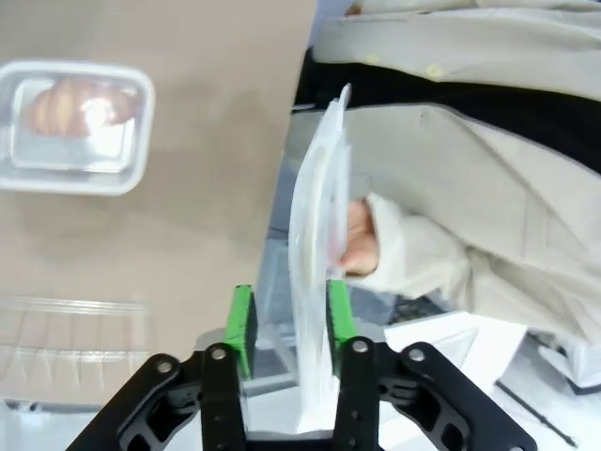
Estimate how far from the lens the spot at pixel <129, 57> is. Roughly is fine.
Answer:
Roughly 33cm from the viewpoint.
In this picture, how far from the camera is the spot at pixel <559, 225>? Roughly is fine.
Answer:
Approximately 29cm.
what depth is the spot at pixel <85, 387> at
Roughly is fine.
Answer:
44cm, roughly.
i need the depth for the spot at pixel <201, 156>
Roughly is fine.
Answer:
That's 41cm.
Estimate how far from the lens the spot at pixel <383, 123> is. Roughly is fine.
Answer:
About 45cm from the camera.
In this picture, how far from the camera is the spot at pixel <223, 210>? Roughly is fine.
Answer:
Maybe 45cm.
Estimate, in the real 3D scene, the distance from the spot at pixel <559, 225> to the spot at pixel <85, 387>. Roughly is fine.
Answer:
It comes to 69cm.
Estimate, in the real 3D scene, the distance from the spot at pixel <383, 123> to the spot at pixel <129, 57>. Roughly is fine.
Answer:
Best guess: 34cm.
